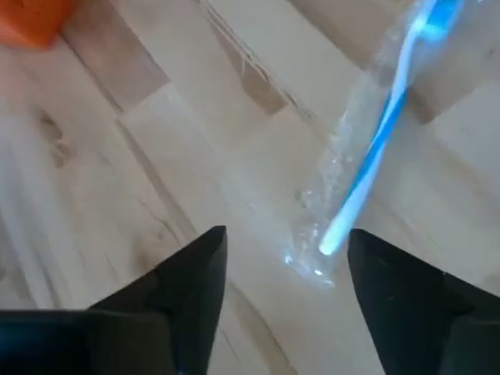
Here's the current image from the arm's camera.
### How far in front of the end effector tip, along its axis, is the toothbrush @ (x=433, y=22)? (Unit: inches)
4.0 inches forward.

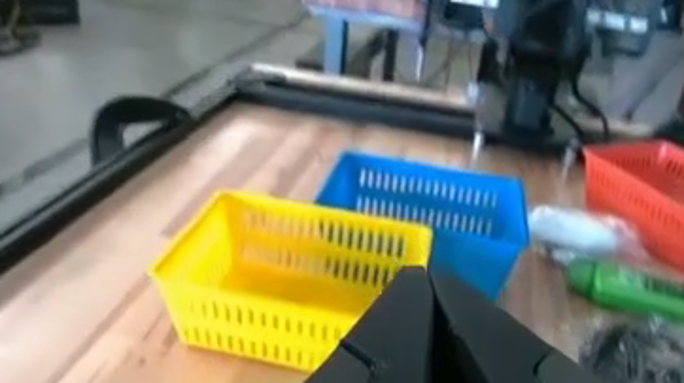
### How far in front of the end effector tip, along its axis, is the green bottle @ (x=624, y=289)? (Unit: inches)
12.2 inches forward.

